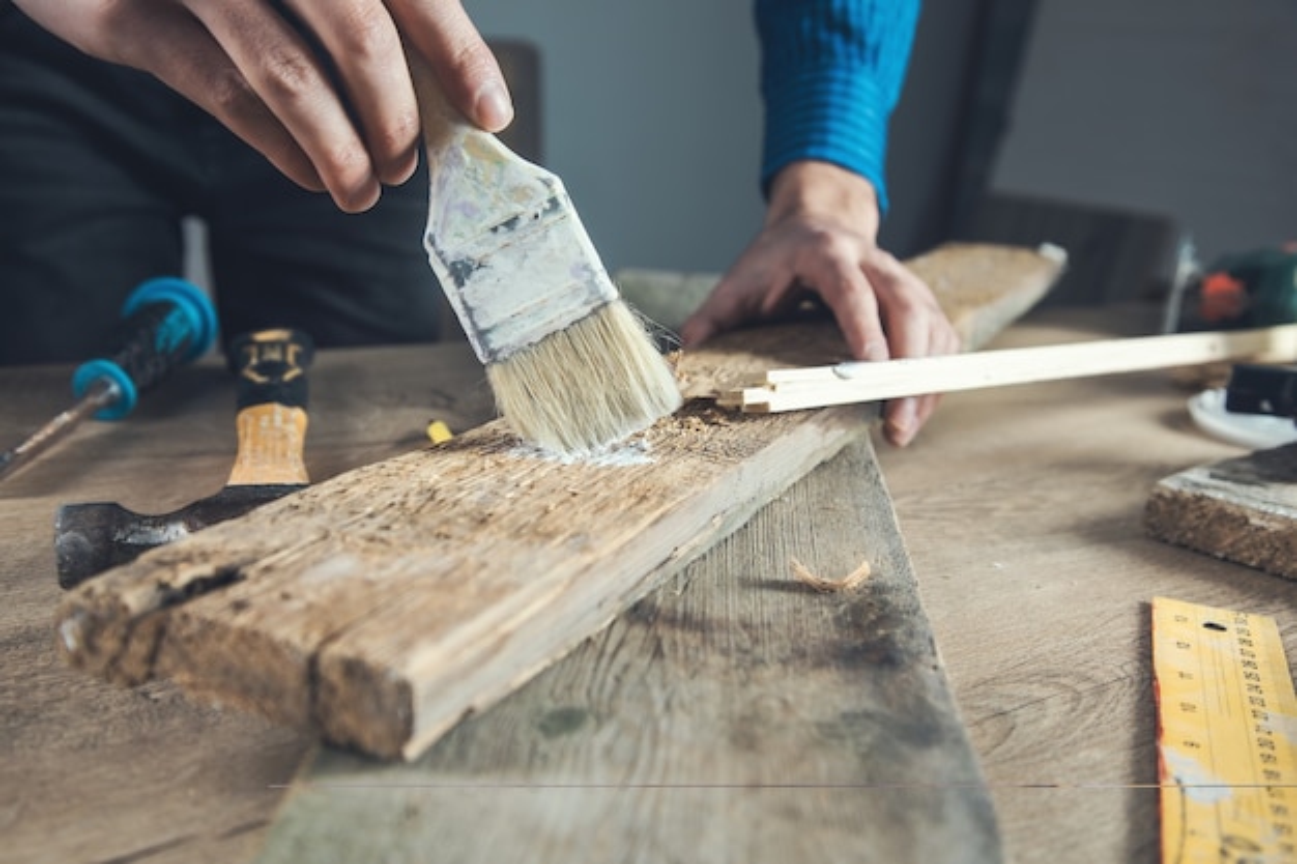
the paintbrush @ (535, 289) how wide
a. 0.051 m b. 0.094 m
a. 0.051 m

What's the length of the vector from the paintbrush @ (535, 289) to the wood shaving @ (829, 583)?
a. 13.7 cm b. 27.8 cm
a. 13.7 cm

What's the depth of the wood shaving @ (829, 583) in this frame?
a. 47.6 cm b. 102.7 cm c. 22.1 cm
a. 47.6 cm

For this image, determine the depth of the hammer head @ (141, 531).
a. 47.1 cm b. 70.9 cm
a. 47.1 cm

